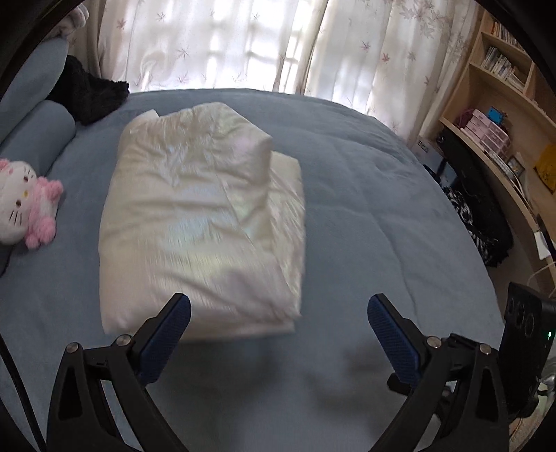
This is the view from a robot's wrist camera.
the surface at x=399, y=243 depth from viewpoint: 47.2 centimetres
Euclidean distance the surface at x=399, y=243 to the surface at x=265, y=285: 39.9 centimetres
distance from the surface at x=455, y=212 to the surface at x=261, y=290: 91.4 centimetres
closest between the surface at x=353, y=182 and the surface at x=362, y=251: The surface at x=362, y=251
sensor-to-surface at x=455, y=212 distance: 68.4 centimetres
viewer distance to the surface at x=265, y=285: 23.1 centimetres
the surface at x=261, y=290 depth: 23.0 centimetres
